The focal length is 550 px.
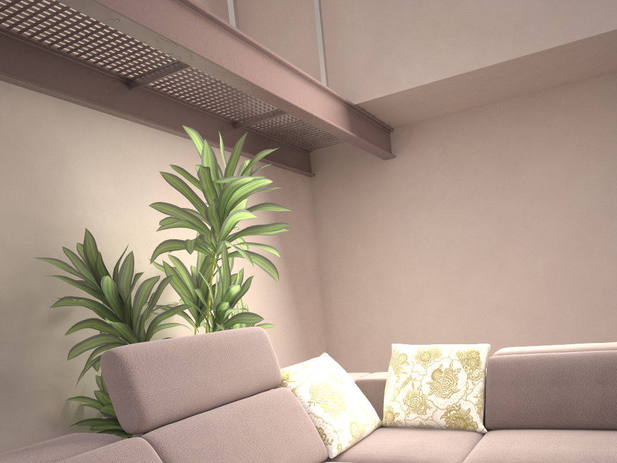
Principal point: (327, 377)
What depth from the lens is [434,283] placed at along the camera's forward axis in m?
4.11

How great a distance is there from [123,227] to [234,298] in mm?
873

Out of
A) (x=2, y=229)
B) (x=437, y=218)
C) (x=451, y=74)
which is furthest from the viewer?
(x=437, y=218)

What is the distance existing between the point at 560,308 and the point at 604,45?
5.05ft

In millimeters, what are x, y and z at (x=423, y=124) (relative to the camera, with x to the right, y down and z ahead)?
(701, -1831, 3955)

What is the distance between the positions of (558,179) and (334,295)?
1.84 m

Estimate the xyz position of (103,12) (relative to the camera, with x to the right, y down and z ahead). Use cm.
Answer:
(-74, -120, 180)

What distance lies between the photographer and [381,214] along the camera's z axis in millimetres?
4210

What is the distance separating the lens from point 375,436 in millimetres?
2456

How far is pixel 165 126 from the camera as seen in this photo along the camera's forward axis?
2.95 m

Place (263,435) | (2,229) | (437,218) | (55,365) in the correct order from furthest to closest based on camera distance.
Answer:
(437,218)
(55,365)
(2,229)
(263,435)

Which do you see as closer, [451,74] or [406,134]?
[451,74]

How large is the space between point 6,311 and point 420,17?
2.79 m

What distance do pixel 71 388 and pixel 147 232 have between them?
0.94m

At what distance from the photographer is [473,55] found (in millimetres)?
3103

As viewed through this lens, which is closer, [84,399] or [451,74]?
[84,399]

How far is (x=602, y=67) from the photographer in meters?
3.27

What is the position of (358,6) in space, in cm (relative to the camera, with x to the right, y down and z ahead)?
(20, -228, 335)

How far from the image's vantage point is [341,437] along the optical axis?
2255 mm

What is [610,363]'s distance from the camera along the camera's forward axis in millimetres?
2264

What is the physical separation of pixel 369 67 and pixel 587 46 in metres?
1.24

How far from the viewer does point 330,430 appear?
224cm

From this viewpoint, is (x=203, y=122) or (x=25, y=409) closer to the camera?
(x=25, y=409)
